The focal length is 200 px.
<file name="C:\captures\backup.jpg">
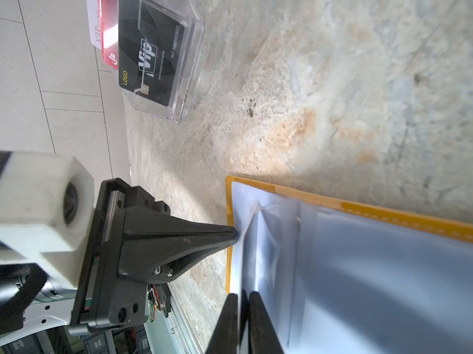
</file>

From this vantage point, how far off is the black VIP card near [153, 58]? 20.8 cm
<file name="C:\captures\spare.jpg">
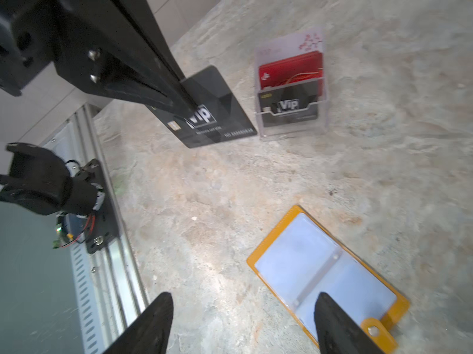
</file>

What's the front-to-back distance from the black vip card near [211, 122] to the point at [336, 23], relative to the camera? 21.8 cm
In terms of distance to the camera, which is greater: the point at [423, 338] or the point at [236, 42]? the point at [236, 42]
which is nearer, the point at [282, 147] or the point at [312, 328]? the point at [312, 328]
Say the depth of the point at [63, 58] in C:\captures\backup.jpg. 50.6 cm
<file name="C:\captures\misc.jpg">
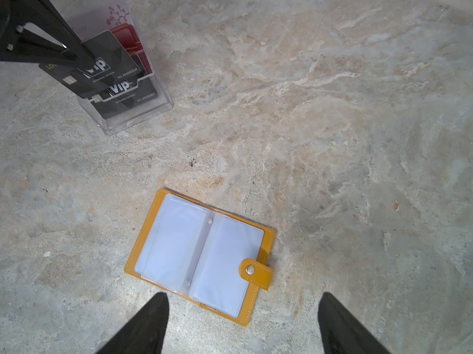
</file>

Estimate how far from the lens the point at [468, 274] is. 20.9 cm
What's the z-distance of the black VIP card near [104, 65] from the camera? 24.3 cm
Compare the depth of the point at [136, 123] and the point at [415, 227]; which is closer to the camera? the point at [415, 227]
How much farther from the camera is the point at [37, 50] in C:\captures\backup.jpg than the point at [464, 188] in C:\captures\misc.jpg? 24.5 cm
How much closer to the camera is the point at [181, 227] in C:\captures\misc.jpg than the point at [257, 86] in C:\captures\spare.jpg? 7.6 cm
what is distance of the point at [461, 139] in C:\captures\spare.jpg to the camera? 24.4 cm
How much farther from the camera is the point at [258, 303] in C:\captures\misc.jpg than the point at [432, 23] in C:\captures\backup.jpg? 15.4 cm
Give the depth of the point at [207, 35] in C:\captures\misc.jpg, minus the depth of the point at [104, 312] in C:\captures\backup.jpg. 23.0 cm
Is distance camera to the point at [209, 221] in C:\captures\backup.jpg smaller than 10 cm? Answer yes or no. no
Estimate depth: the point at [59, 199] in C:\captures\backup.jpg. 7.9 cm
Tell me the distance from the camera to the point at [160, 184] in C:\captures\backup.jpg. 35.0 cm
